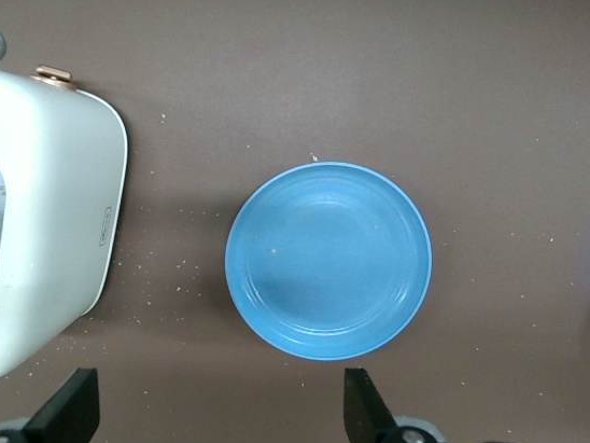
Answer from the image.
With the camera turning leftward, would whatever is at the centre of the current view leave the shot later or earlier than the toaster?
Answer:
earlier
If x were measured leftward from the right edge, which of the toaster and the image centre would have the higher x, the object or the centre?
Answer:
the object
